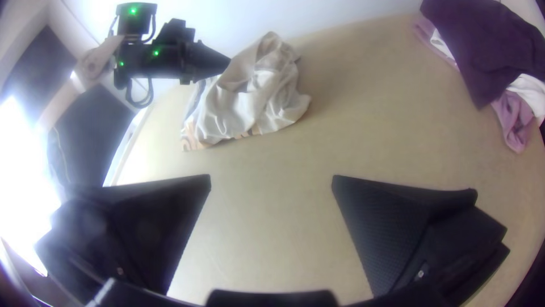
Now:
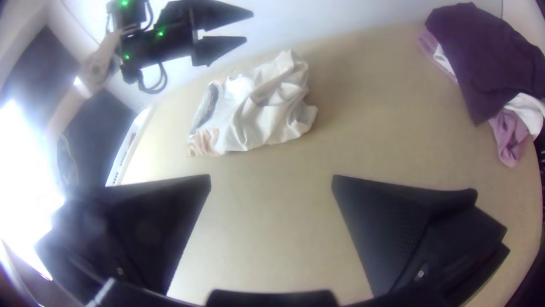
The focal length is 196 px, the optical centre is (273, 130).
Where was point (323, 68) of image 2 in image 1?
[318, 59]
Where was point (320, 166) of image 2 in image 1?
[314, 155]
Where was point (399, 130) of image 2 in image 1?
[398, 116]
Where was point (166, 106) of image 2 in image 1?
[163, 103]
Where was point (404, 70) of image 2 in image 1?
[401, 57]
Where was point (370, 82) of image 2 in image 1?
[366, 70]
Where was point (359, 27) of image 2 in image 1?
[355, 20]
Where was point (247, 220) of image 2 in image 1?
[238, 214]
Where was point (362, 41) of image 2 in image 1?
[358, 31]
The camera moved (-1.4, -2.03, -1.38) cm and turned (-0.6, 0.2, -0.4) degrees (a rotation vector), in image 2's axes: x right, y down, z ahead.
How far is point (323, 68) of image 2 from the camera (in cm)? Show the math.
Match in image 1: (318, 59)
Lens distortion: too large to triangulate
Depth by eye ≈ 39.9 cm
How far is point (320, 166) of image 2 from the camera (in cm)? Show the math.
Match in image 1: (314, 155)
Lens distortion: small
Without the rotation = (314, 155) rotated by (0.6, -0.2, 0.4) degrees = (313, 153)
Shift in y = 153 - 166 = -13 px
Pixels from centre = 153 - 130 = 23 px
Depth = (focal length × move down - pixels from centre × move ahead) / shift = (196 × (-2.03) - 23 × (-1.38)) / (-13) = (-397.88 - (-31.74)) / (-13) = -366.14 / (-13) = 28.2 cm
